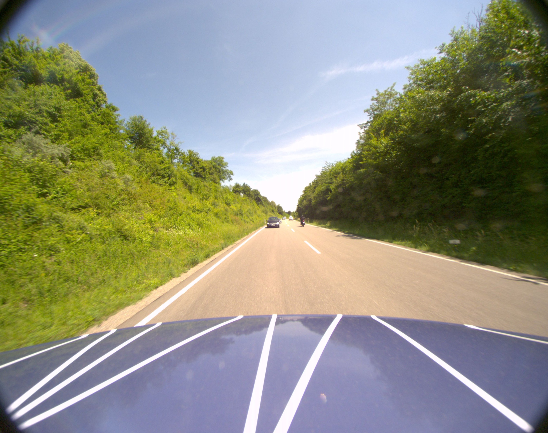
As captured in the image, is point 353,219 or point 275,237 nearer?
point 275,237

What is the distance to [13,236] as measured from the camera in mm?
5536

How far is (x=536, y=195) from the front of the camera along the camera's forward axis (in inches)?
309

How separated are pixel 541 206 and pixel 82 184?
22624mm

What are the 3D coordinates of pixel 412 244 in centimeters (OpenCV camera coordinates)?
(738, 139, 1033)

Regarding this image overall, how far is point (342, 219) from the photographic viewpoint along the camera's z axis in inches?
1272

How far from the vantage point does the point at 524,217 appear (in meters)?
8.23

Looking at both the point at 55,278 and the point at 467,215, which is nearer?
the point at 55,278

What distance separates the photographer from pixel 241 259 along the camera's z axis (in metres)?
7.80

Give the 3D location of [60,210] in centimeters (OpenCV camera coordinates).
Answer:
(-954, -37, 855)

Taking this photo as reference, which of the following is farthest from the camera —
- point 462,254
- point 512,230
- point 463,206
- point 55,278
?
point 463,206

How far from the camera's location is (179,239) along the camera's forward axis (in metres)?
12.4

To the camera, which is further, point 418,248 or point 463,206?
point 463,206

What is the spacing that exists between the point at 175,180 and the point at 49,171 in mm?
19200

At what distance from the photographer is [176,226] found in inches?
568

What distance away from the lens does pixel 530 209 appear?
789 cm

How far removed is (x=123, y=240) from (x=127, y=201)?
6143 mm

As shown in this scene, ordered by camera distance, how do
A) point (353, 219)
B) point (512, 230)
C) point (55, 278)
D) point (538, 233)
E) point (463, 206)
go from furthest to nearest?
point (353, 219), point (463, 206), point (512, 230), point (538, 233), point (55, 278)

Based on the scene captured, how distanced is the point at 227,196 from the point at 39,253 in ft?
146

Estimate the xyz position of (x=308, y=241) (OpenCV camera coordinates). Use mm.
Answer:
(2189, 1534, 12762)

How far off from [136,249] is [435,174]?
17996 millimetres

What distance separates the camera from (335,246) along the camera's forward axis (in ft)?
34.8

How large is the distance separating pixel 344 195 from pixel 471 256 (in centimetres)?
2504
